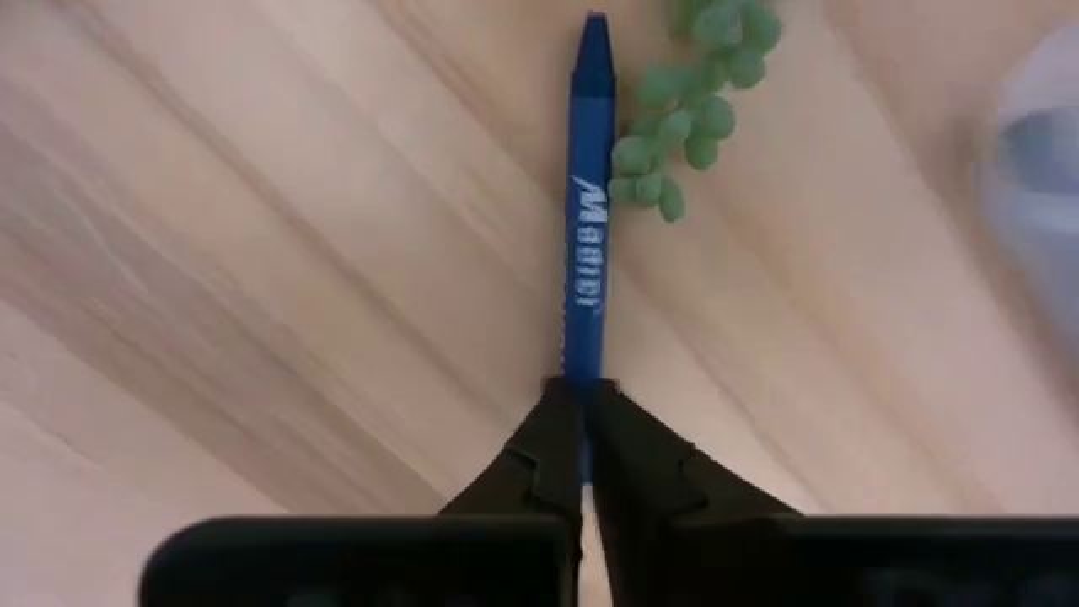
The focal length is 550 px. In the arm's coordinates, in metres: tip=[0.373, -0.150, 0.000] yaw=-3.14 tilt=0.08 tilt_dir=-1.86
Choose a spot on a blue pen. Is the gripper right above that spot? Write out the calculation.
Blue pen: pixel (582, 238)
Going straight down, the gripper lands at: (587, 397)
Gap right in the picture ≈ -0.003 m
Gap up in the picture ≈ 0.034 m
Picture right, in the arm's axes = (cos(yaw), sin(yaw)) = (cos(-3.14), sin(-3.14)) = (-1.000, -0.002)
Picture up, in the arm's axes = (-sin(yaw), cos(yaw)) = (0.002, -1.000)
Move = gap right × picture right + gap up × picture up = -0.003 × (-1.000, -0.002) + 0.034 × (0.002, -1.000) = (0.003, -0.034) m
New position = tip + move = (0.373, -0.150) + (0.003, -0.034) = (0.376, -0.184) m
Distance to move = √(0.003² + (-0.034)²) = 0.034 m
Lined up (within 0.02 m)? 0.034 ≥ 0.02, so no
